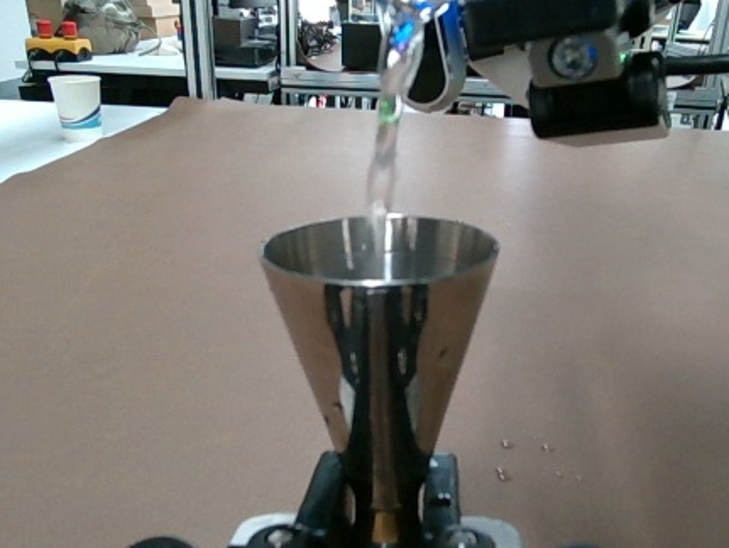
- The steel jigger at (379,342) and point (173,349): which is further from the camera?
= point (173,349)
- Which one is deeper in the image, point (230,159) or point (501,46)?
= point (230,159)
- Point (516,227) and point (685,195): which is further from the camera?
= point (685,195)
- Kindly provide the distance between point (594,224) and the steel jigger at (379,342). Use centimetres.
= 58.5
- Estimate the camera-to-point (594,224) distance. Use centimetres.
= 64.5
